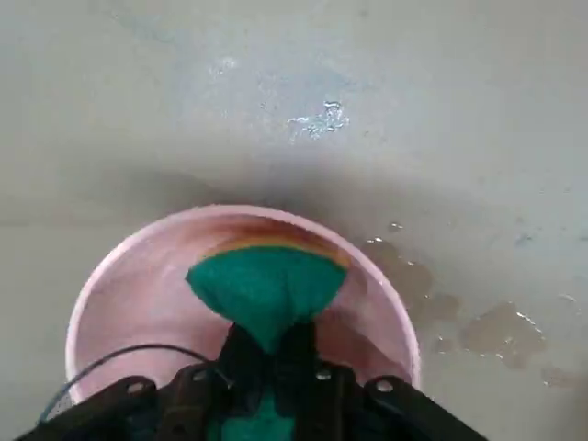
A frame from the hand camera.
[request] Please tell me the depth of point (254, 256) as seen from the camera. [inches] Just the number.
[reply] 5.4
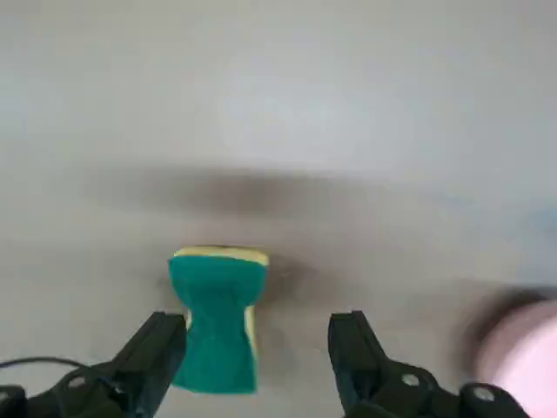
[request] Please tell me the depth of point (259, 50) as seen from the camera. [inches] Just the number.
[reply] 8.9
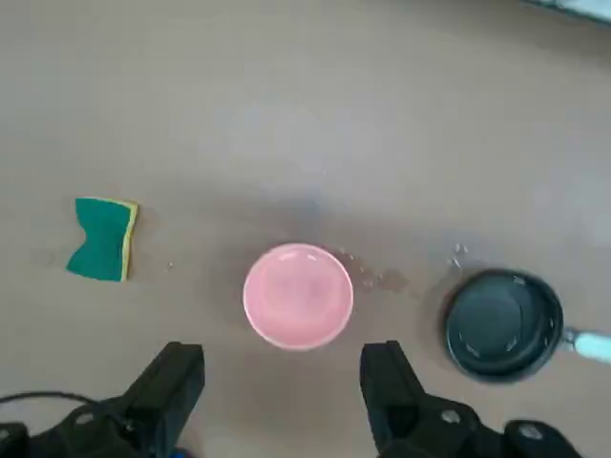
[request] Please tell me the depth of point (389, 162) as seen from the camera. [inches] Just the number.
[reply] 18.8
